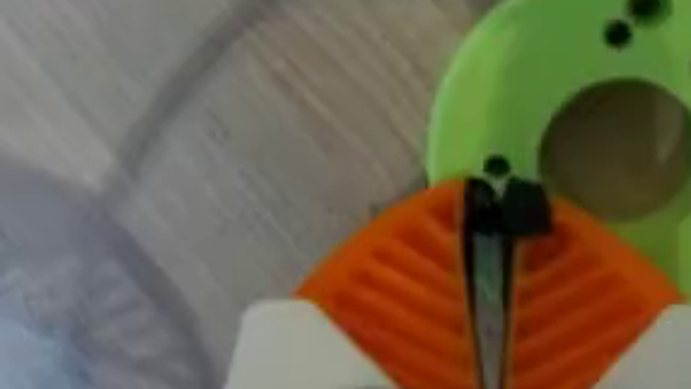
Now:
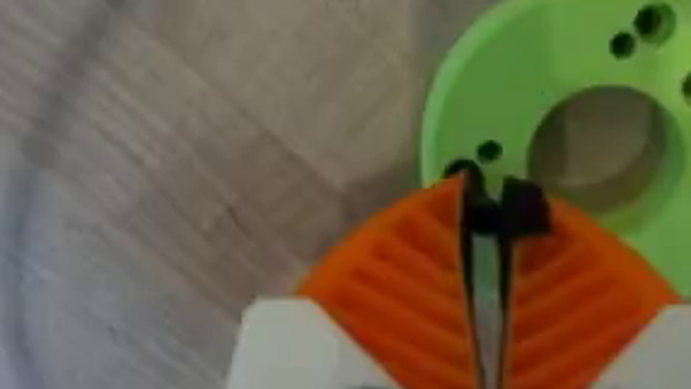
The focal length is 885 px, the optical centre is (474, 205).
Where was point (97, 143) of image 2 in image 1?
[381, 133]
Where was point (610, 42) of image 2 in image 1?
moved
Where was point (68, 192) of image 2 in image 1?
[340, 175]
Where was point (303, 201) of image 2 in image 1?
hidden
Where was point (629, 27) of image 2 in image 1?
moved
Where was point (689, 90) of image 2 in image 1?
moved
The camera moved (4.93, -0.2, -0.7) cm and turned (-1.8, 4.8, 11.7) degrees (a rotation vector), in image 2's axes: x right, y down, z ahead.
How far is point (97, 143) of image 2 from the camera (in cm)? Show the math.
Same point in image 1: (381, 133)
Lens distortion: small
With the camera's turn undone = (381, 133) rotated by (1.8, -4.8, -11.7) degrees = (290, 132)
Parallax in x = 290 - 97 = 193 px
Pixels from centre = 290 - 474 = -184 px
Depth = (focal length × move right - pixels from centre × move ahead) / parallax = (885 × 4.93 - (-184) × (-0.7)) / 193 = (4363.05 - 128.8) / 193 = 4234.25 / 193 = 21.9 cm
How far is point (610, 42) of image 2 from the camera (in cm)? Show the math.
Same point in image 1: it moved, so can't triangulate
Depth by eye ≈ 21.2 cm
